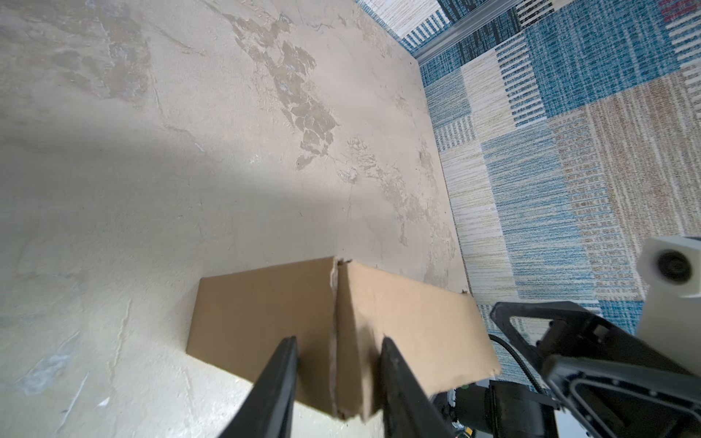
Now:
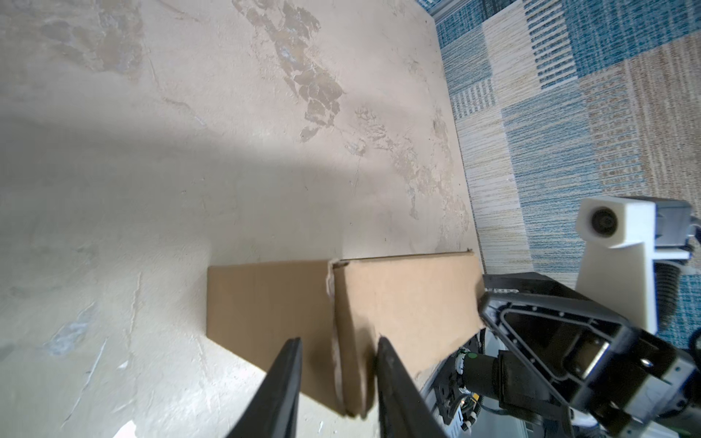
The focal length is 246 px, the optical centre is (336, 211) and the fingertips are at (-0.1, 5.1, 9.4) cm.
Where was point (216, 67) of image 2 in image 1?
[218, 97]
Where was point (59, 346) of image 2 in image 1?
[35, 382]
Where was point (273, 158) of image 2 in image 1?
[269, 184]
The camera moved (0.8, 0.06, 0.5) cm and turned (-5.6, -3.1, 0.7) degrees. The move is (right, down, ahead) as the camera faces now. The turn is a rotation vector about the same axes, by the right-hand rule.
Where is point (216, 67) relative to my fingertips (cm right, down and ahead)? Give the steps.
Same point in image 1: (218, 97)
Lens distortion: small
With the camera's turn undone = (218, 97) rotated by (5.6, 3.1, -0.7) degrees = (227, 71)
Parallax in x = 227 - 216 = 11 px
Pixels from centre = 227 - 336 = -109 px
Depth = (focal length * move right - pixels from centre * move ahead) / parallax = (246 * 0.8 - (-109) * 0.5) / 11 = (196.8 - (-54.5)) / 11 = 251.3 / 11 = 22.8 cm
Right of the camera ~ -11.2 cm
Down from the camera ~ -12.5 cm
Offset = (right, down, depth) - fingertips = (-11.2, -12.5, 22.8) - (-0.1, 5.1, 9.4) = (-11.1, -17.6, 13.4) cm
Between the fingers? no
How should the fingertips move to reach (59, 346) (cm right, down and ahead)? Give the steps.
Same point in image 1: (35, 382)
Lens distortion: small
With the camera's turn undone = (35, 382) rotated by (5.6, 3.1, -0.7) degrees = (83, 343)
Parallax in x = 83 - 59 = 24 px
Pixels from centre = 83 - 336 = -253 px
Depth = (focal length * move right - pixels from centre * move ahead) / parallax = (246 * 0.8 - (-253) * 0.5) / 24 = (196.8 - (-126.5)) / 24 = 323.3 / 24 = 13.5 cm
Right of the camera ~ -15.3 cm
Down from the camera ~ 7.0 cm
Offset = (right, down, depth) - fingertips = (-15.3, 7.0, 13.5) - (-0.1, 5.1, 9.4) = (-15.2, 1.9, 4.1) cm
Between the fingers? no
